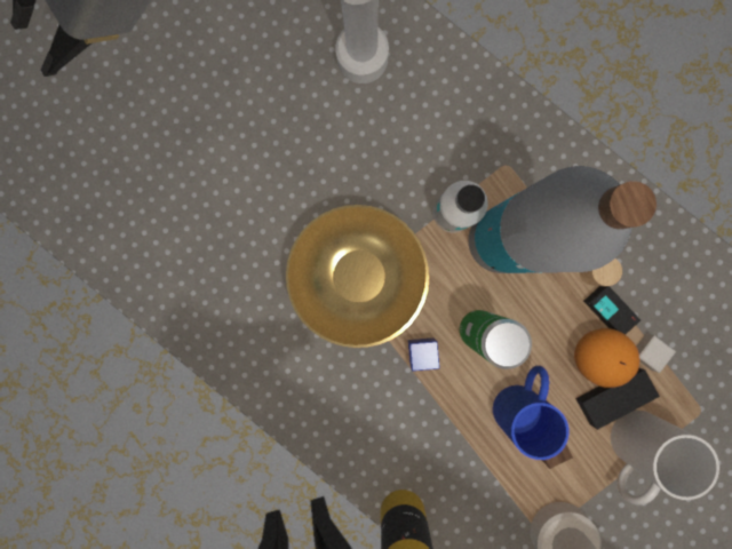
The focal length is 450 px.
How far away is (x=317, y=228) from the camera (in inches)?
22.50

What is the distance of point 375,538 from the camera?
57.66 inches

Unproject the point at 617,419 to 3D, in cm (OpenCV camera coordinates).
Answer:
(32.2, 18.6, 58.3)

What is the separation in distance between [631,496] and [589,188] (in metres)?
0.418

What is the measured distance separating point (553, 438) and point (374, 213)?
0.348m

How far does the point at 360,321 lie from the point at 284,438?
19.1 centimetres

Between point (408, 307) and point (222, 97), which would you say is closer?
point (408, 307)

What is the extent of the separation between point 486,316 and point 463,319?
0.069 metres

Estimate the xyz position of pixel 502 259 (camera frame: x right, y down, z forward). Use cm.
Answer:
(14.6, -1.6, 48.4)

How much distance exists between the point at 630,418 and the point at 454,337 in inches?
9.70

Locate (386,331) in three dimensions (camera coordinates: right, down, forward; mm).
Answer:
(25, 71, 572)

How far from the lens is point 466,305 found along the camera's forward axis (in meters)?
0.609

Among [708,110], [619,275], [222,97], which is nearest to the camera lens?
[619,275]

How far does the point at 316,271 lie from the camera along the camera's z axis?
0.600 meters

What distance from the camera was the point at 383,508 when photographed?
59.0 centimetres

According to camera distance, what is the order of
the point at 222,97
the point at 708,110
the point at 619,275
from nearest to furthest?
the point at 619,275
the point at 222,97
the point at 708,110

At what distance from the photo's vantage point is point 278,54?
615 mm

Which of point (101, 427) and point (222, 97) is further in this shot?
point (101, 427)

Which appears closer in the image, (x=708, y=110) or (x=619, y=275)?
(x=619, y=275)

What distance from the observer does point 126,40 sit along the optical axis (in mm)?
619

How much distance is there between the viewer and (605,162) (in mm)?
606

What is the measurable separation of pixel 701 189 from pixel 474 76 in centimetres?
124.7

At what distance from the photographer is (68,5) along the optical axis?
0.274 meters
